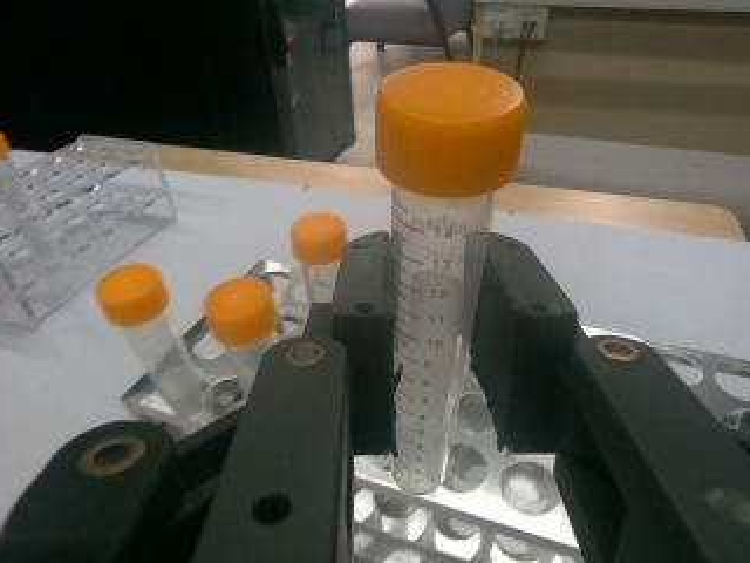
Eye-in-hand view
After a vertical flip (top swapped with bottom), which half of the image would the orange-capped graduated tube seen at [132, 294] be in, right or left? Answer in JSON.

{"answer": "left"}

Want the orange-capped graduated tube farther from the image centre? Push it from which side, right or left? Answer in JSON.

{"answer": "right"}

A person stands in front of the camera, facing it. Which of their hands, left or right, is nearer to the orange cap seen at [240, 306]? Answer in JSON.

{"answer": "right"}

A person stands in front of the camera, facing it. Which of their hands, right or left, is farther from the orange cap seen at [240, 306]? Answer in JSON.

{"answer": "left"}

